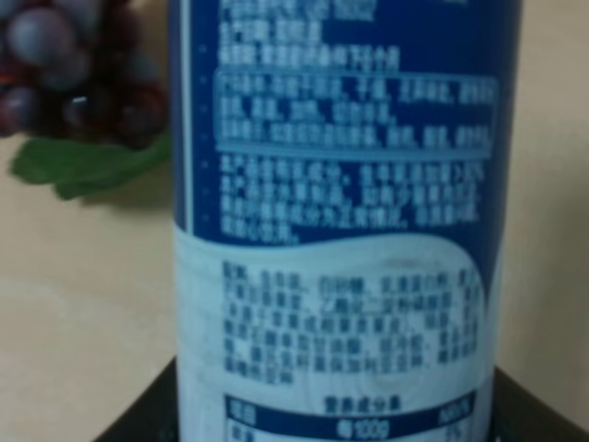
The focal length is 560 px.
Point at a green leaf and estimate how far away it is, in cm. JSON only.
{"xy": [80, 169], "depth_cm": 21.0}
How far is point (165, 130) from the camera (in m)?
0.231
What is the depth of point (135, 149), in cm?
22.6
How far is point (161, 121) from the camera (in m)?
0.229
